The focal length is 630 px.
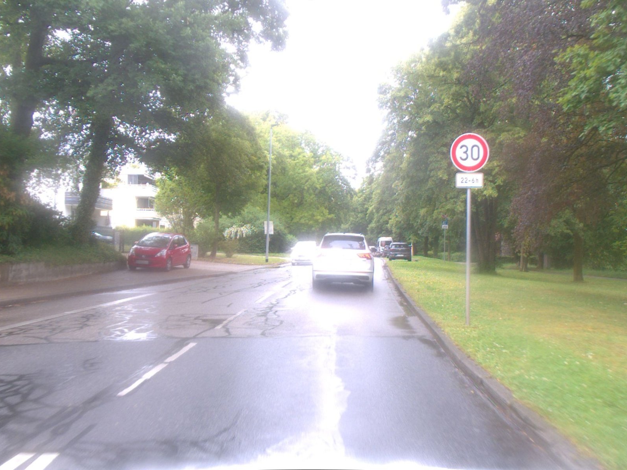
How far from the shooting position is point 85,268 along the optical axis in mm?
22847

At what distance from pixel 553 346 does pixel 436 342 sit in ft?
5.95

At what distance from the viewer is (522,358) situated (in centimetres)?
716

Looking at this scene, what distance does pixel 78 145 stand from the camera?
28711mm

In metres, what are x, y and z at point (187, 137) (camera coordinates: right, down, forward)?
(-5.25, -3.88, 26.33)

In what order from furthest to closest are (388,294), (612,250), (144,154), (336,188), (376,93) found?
(336,188)
(612,250)
(376,93)
(144,154)
(388,294)

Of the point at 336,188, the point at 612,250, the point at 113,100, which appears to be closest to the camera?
the point at 113,100

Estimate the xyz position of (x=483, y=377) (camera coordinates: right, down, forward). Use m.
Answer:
(1.77, 1.42, 6.62)

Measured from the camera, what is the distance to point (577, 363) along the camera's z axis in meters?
6.75

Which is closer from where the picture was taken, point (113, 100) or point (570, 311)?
point (570, 311)

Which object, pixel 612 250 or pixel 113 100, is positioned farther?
pixel 612 250

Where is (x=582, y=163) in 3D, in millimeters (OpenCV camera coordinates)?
(7955, -2008, 18726)

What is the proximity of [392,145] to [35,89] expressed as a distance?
18.2 metres

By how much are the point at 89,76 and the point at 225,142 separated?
10167 mm

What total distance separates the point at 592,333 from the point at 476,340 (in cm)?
189

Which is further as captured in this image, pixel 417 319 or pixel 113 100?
pixel 113 100

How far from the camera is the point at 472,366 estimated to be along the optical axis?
282 inches

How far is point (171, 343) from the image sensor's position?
28.3 ft

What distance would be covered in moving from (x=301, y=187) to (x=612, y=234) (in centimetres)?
3650

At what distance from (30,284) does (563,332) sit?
49.6ft

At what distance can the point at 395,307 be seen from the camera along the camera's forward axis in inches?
550

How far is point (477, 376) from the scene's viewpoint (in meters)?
6.97

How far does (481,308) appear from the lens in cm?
1232
